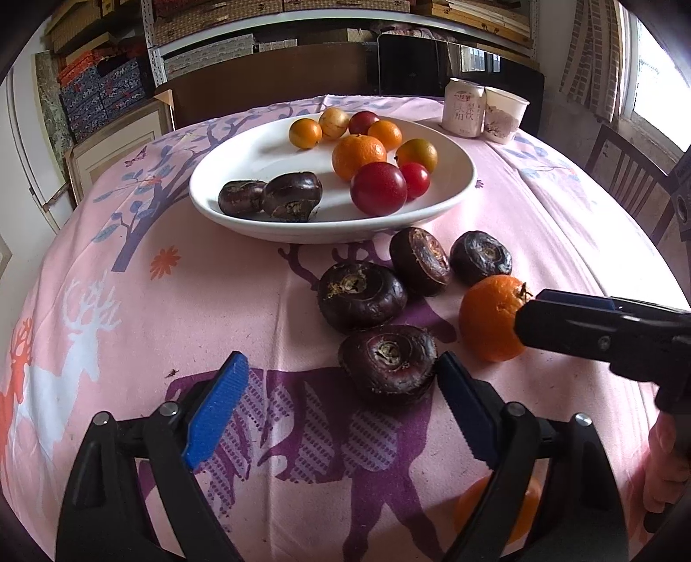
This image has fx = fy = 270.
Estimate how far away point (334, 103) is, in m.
0.422
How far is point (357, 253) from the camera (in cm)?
17.4
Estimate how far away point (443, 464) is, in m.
0.094
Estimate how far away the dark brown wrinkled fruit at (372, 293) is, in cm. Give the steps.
Real size ≈ 4.4 cm
Endpoints: (318, 302), (404, 288)
Apparent size = √((404 − 318)² + (302 − 288)²) = 87 px
Depth = focal length × real size ÷ apparent size = 270 × 4.4 ÷ 87 = 13.7 cm
